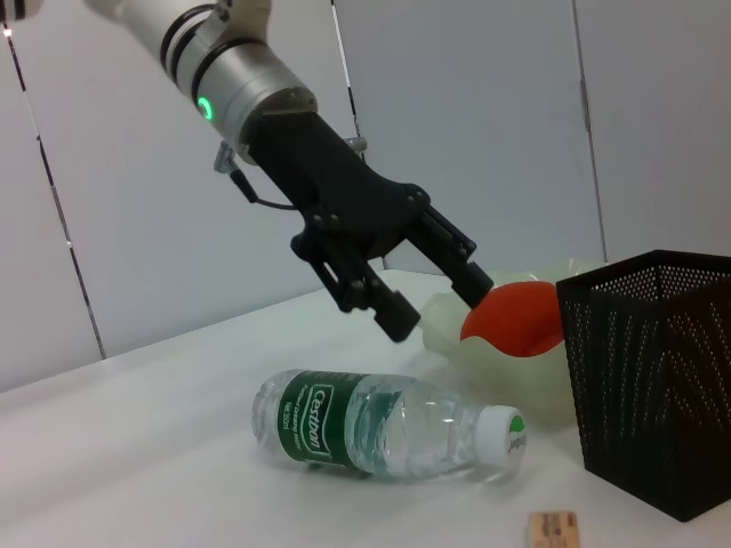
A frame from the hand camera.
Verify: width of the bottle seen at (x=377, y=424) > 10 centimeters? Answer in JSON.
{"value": false}

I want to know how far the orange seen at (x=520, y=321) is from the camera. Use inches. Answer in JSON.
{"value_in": 20.1}

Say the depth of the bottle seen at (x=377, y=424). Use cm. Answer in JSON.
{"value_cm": 37.4}

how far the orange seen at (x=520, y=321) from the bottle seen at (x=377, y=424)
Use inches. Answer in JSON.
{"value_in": 7.0}

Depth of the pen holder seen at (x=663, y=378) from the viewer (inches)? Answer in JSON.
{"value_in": 12.3}

